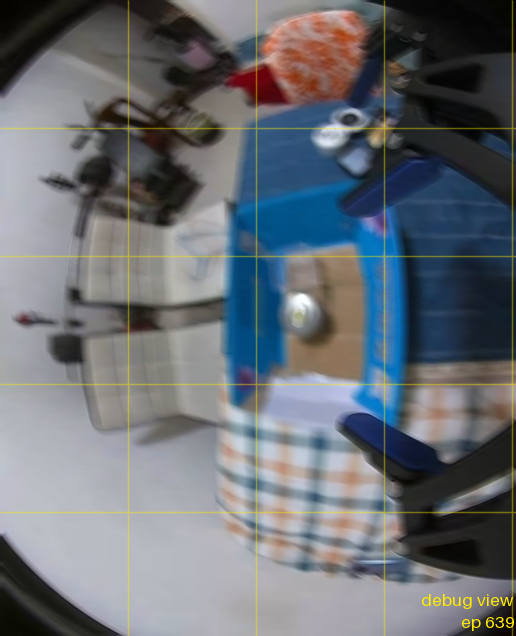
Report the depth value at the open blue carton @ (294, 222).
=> Along the camera's viewing axis, the open blue carton @ (294, 222) is 38.8 cm out.
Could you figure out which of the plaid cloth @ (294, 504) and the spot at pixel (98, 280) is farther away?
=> Of the two, the plaid cloth @ (294, 504) and the spot at pixel (98, 280), the farther is the spot at pixel (98, 280).
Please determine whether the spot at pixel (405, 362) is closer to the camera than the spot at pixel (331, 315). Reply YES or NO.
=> YES
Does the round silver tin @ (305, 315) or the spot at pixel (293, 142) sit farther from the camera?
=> Comparing how far the round silver tin @ (305, 315) and the spot at pixel (293, 142) are from the camera, the farther is the spot at pixel (293, 142).
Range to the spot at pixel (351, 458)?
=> The spot at pixel (351, 458) sits 39.5 cm from the camera.
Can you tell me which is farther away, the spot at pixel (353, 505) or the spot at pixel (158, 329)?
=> Seen from the camera, of the spot at pixel (353, 505) and the spot at pixel (158, 329) the further one is the spot at pixel (158, 329).
